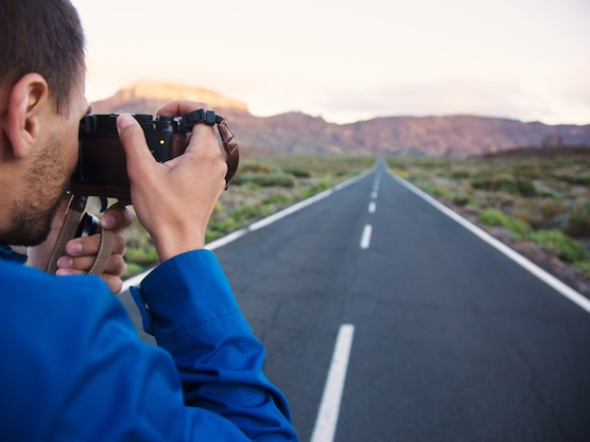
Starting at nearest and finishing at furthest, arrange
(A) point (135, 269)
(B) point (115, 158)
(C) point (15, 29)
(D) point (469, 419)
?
(C) point (15, 29) < (B) point (115, 158) < (D) point (469, 419) < (A) point (135, 269)

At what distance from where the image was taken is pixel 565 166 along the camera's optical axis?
39.0 m

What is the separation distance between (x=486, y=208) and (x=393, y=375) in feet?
40.9

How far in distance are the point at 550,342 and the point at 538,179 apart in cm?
2559

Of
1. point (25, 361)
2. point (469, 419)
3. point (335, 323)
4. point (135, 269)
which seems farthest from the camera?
point (135, 269)

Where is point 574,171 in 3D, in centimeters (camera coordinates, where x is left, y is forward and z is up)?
(-2111, 3359, 377)

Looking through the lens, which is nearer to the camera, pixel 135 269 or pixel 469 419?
pixel 469 419

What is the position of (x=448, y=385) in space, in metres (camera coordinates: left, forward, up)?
(-1.10, 3.16, -1.18)

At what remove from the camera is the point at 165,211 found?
0.88 m

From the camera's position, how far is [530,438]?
262cm

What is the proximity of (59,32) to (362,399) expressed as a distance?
2.82 m

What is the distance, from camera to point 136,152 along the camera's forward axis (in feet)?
2.97

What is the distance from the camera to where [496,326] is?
14.0ft

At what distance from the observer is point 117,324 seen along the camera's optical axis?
604mm

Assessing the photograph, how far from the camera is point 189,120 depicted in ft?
3.38

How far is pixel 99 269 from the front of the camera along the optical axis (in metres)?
1.20

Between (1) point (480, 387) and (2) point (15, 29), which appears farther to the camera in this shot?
(1) point (480, 387)

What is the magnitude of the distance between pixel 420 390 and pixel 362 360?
0.55 m

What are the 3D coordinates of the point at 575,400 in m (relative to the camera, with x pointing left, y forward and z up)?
(-1.91, 3.03, -1.22)

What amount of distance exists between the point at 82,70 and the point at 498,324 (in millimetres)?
4417

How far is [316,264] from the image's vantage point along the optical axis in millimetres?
6405

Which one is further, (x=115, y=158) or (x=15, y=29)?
(x=115, y=158)

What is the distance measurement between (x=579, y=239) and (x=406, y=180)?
2272 centimetres
